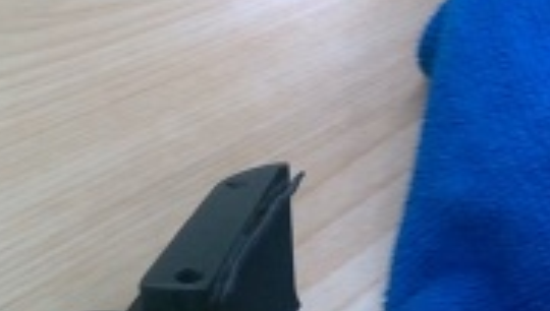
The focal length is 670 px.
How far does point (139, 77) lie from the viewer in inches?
7.71

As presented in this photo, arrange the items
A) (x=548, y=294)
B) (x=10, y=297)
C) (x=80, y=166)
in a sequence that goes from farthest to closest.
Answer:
(x=80, y=166)
(x=10, y=297)
(x=548, y=294)

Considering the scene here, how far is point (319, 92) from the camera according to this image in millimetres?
186

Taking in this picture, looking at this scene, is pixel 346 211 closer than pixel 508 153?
No

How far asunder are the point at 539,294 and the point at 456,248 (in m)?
0.018

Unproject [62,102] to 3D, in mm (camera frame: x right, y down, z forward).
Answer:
(-56, -14, 193)

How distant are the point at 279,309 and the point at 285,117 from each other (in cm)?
9.3

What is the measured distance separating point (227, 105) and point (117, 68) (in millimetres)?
35

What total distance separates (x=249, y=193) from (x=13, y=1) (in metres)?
0.155

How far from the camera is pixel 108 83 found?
0.196 meters

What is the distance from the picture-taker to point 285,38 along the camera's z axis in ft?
0.658

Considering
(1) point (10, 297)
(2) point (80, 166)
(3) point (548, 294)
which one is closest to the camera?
(3) point (548, 294)

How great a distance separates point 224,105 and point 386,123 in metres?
0.044

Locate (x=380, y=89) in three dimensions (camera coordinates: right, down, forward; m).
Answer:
(0.030, -0.018, 0.185)

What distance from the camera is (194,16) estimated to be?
0.209 m

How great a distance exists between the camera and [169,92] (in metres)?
0.191

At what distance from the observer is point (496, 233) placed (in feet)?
0.402

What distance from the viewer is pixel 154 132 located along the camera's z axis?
0.600 feet

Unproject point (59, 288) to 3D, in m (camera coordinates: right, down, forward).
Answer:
(-0.046, 0.030, 0.158)

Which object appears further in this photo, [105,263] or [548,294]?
[105,263]

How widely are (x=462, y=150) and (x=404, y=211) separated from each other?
1.8 cm

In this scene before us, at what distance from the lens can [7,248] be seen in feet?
0.544

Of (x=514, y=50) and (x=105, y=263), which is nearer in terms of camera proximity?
(x=514, y=50)
